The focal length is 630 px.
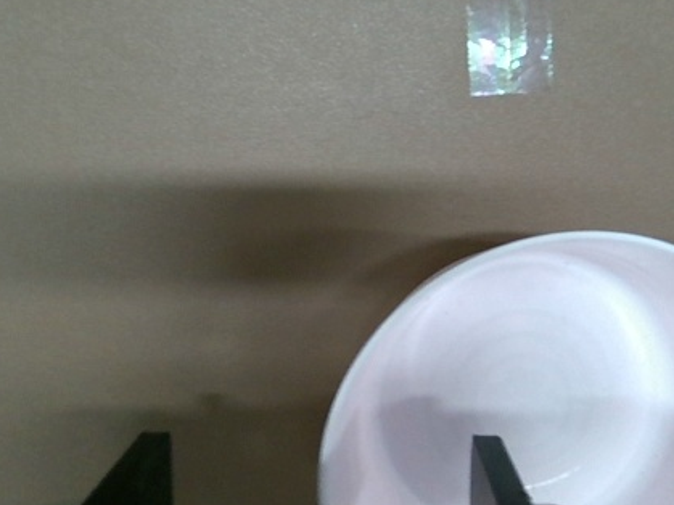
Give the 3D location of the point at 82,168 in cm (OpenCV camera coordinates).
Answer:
(-6.9, -2.3, 17.2)

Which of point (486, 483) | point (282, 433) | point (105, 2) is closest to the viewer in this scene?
point (486, 483)

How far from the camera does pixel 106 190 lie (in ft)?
0.57

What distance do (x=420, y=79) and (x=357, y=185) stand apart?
34 mm

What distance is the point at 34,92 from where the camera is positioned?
0.17 meters

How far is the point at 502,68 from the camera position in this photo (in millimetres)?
167

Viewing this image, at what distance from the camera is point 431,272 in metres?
0.18

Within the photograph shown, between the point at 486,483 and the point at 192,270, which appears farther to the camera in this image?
the point at 192,270

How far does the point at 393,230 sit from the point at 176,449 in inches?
3.63

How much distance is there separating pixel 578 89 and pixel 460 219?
0.05m

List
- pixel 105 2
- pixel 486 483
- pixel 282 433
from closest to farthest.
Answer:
1. pixel 486 483
2. pixel 105 2
3. pixel 282 433

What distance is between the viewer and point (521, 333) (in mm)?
181

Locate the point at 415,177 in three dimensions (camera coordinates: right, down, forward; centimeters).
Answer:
(2.2, -2.1, 17.3)

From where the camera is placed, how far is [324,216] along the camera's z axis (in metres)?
0.18

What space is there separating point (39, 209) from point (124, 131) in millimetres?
33

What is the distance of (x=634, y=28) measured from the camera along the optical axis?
0.541 feet

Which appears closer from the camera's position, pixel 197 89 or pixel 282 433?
pixel 197 89

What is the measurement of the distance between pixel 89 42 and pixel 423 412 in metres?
0.14

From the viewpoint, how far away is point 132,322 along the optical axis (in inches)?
7.16

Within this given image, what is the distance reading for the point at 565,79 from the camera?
168 mm

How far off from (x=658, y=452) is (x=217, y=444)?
13.0 cm

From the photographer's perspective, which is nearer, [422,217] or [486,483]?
[486,483]

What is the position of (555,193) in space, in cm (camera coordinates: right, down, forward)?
(6.2, -1.7, 17.5)
